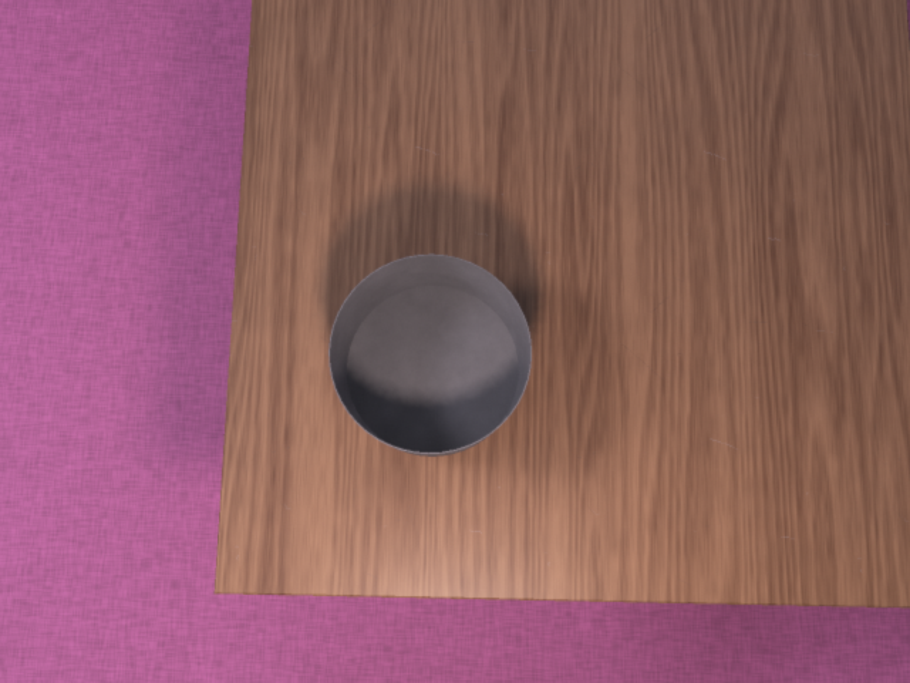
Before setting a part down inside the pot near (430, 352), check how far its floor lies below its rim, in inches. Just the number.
4.2
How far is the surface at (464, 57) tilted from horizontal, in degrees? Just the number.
0
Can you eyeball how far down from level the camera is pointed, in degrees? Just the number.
79
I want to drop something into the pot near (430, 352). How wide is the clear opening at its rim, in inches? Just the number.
8.6
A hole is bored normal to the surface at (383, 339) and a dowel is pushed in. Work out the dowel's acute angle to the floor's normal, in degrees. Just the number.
0
